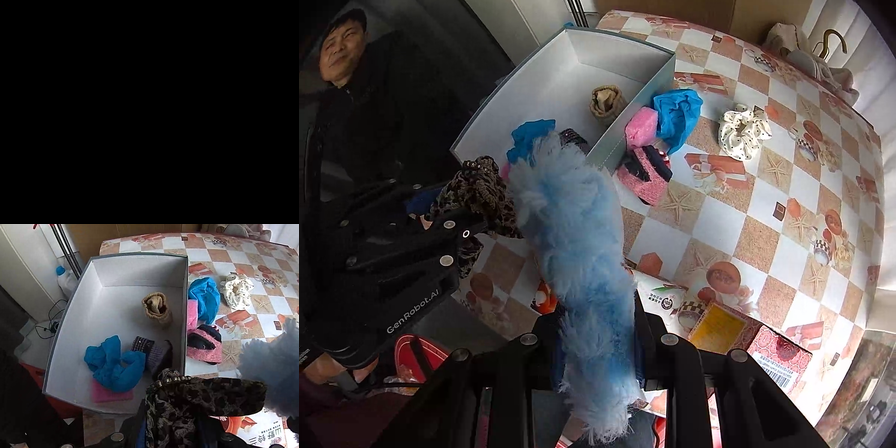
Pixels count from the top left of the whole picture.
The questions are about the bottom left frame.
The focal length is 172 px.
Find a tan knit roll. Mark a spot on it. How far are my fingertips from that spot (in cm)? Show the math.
Where the fingertips would meet: at (171, 406), depth ~ 13.1 cm
Tan knit roll: at (157, 308), depth ~ 28.6 cm
Forward = object depth - fingertip depth = 28.6 - 13.1 = 15.5 cm
Right of the fingertips ~ -2.3 cm
Down from the fingertips ~ -12.7 cm
Straight-line distance = sqrt(forward**2 + right**2 + down**2) = sqrt(15.5**2 + (-2.3)**2 + (-12.7)**2) = 20.2 cm
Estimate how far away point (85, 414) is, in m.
0.281
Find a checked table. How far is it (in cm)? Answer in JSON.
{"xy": [273, 316], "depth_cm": 36.3}
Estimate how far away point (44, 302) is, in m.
0.807
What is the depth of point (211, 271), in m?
0.402
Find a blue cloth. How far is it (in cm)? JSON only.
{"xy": [114, 364], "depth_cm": 25.9}
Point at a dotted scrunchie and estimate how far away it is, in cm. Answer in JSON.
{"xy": [237, 290], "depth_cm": 36.2}
